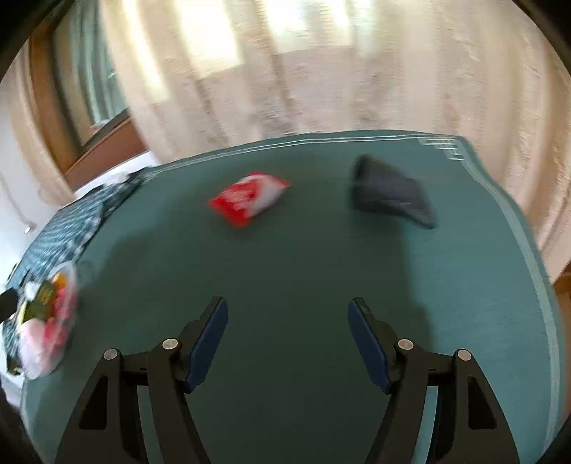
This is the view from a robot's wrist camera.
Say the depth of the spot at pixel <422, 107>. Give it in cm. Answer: 29.1
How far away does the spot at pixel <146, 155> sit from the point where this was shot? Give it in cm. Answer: 50.0
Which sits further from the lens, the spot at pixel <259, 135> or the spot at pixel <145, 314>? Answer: spot at pixel <259, 135>
